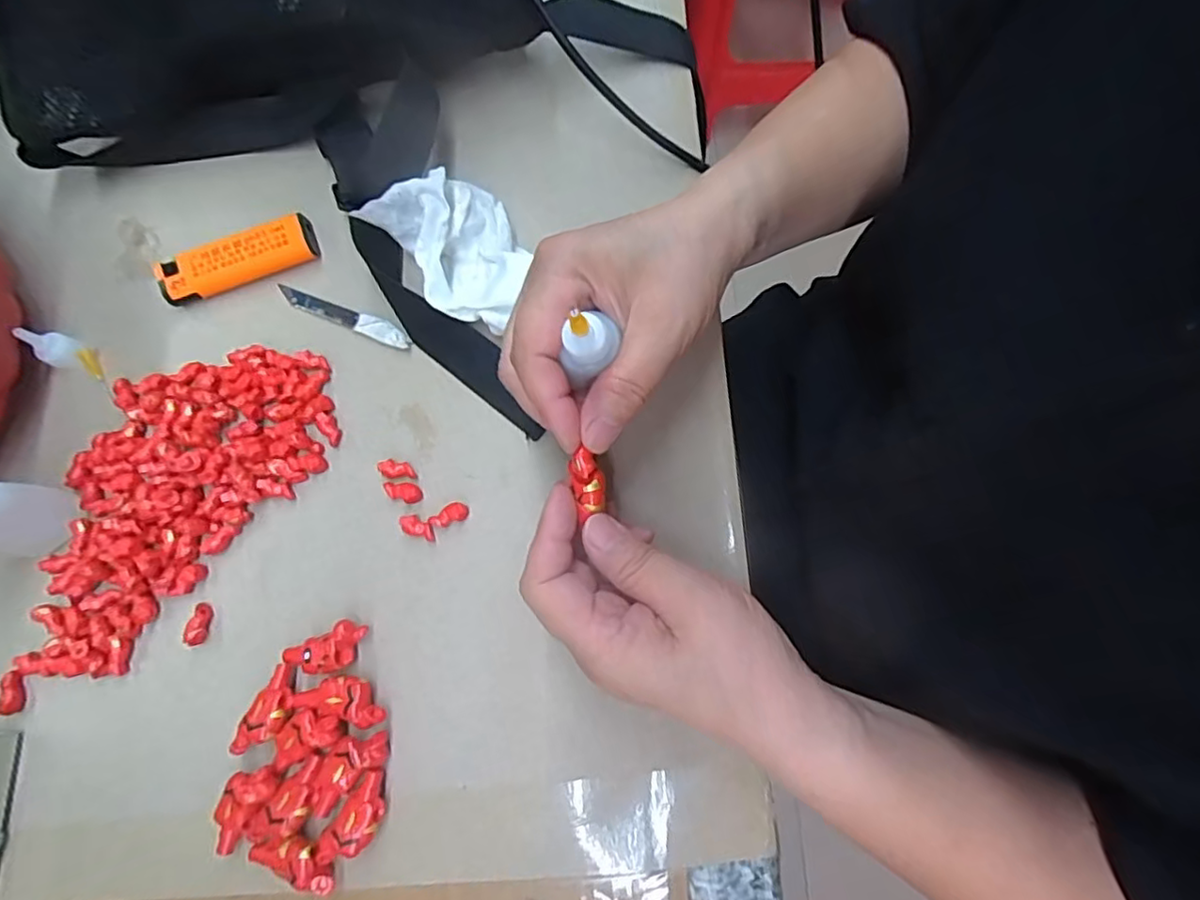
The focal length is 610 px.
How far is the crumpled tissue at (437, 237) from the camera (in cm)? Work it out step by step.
Endpoints: (383, 193), (504, 331)
Real size: about 9.1 cm
Apparent size = sqrt((504 - 383)^2 + (331 - 193)^2) = 184 px
Depth = focal length * real size / apparent size = 610 * 9.1 / 184 = 30.2 cm
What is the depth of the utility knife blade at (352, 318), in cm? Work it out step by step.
Endpoints: (279, 288), (410, 343)
Real size: about 7.3 cm
Apparent size = sqrt((410 - 279)^2 + (343 - 288)^2) = 142 px
Depth = focal length * real size / apparent size = 610 * 7.3 / 142 = 31.4 cm
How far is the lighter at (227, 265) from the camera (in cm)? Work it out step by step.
Endpoints: (159, 289), (314, 232)
Real size: about 8.6 cm
Apparent size = sqrt((314 - 159)^2 + (289 - 232)^2) = 165 px
Depth = focal length * real size / apparent size = 610 * 8.6 / 165 = 31.8 cm
